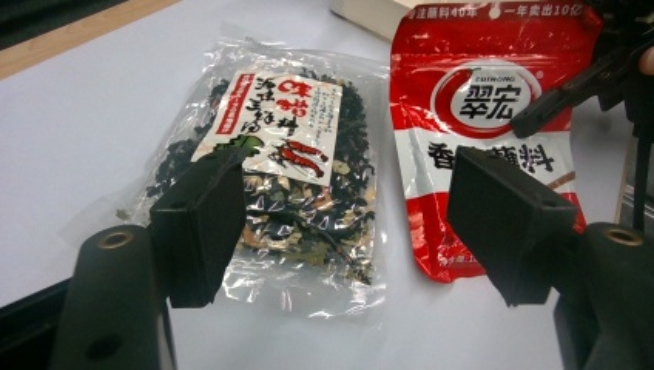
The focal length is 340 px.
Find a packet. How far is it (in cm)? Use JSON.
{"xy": [482, 54], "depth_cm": 27.1}
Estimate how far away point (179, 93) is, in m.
0.31
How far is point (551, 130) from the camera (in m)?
0.29
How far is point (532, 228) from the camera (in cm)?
7.3
